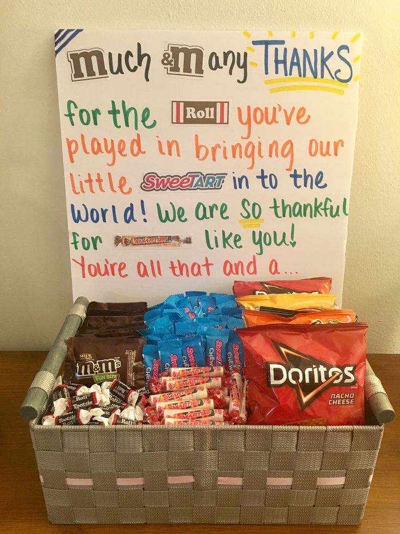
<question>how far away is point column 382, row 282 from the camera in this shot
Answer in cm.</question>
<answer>104.1 centimetres</answer>
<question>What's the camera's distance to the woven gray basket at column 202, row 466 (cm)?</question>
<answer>75.0 centimetres</answer>
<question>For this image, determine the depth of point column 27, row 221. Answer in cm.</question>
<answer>98.6 centimetres</answer>
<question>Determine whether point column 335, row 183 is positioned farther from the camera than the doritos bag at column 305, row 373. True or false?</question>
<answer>true</answer>
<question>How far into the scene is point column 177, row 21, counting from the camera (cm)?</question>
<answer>89.1 centimetres</answer>
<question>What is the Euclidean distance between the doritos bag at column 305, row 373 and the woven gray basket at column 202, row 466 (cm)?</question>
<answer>14.6 centimetres</answer>
